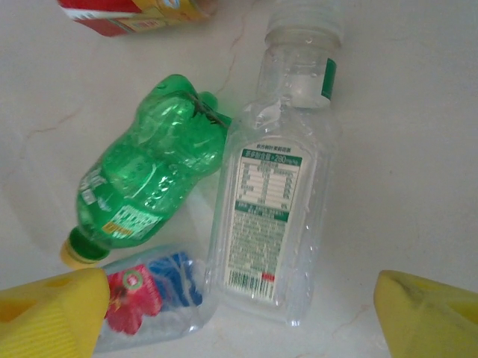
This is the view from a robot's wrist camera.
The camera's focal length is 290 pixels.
After going 8.4 cm forward, am I still short of the white printed label at [265, 201]?
[A] No [B] Yes
Answer: [A] No
Distance between end-effector fingertips and the yellow cap at [73, 254]?
[A] 7.3 cm [B] 16.7 cm [C] 4.8 cm [D] 11.0 cm
Answer: [B] 16.7 cm
how far should the hand go to the side and up or down to be in front of the white printed label at [265, 201]
Answer: 1.1 cm right, 0.1 cm up.
